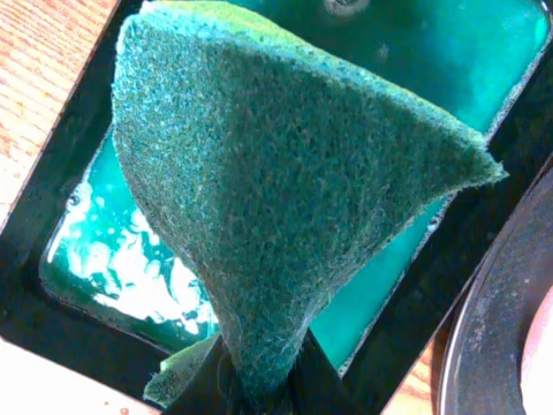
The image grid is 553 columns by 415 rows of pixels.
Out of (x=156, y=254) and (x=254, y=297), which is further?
(x=156, y=254)

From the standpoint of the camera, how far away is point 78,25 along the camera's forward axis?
0.17m

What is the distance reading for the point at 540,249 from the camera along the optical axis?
212 mm

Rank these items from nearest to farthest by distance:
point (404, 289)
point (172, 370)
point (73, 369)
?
1. point (172, 370)
2. point (73, 369)
3. point (404, 289)

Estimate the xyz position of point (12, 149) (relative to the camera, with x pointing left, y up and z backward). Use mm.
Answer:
(131, 29, -179)

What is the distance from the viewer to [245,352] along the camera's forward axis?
69 mm

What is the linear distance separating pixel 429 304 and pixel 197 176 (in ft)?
0.53

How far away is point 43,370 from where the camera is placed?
198 mm

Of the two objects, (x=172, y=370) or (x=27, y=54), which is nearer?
(x=172, y=370)

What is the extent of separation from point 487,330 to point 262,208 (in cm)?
21.0

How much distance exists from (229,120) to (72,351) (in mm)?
156

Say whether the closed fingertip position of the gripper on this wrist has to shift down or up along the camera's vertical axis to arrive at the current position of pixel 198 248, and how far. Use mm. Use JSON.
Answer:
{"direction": "up", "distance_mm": 26}

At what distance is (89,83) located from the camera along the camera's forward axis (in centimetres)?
14.8

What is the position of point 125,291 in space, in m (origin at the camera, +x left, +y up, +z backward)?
(0.080, -0.044, -0.193)

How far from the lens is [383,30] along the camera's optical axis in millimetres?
187

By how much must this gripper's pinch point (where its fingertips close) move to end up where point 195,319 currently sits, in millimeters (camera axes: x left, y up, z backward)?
(40, -26, -104)

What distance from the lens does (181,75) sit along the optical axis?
0.06 metres

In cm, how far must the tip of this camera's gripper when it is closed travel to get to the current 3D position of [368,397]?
12.3

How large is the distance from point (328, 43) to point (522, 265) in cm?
16.2

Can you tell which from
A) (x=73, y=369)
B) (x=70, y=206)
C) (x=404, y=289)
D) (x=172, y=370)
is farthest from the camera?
(x=404, y=289)

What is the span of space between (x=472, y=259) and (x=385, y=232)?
0.433ft

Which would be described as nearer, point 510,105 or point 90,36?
point 90,36

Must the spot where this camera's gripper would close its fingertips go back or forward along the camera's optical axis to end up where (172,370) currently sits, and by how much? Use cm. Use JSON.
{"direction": "forward", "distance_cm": 1.9}

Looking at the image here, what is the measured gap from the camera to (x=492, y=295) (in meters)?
0.21

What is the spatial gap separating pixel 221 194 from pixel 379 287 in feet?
0.55

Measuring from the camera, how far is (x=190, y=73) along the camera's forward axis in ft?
0.20

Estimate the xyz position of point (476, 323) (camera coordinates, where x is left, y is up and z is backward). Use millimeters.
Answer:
(-113, -66, -214)
